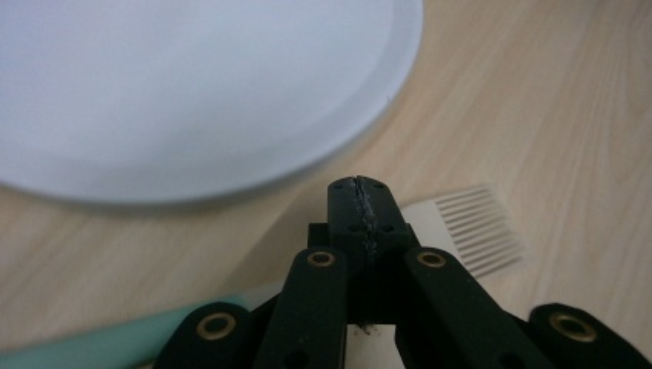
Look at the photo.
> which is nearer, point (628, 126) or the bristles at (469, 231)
the bristles at (469, 231)
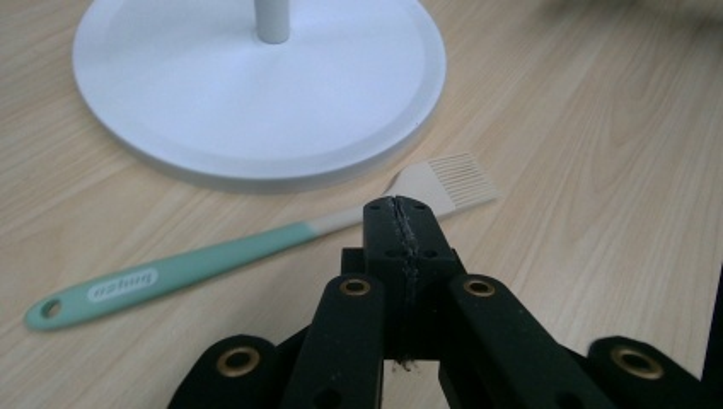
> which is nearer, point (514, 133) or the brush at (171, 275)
the brush at (171, 275)
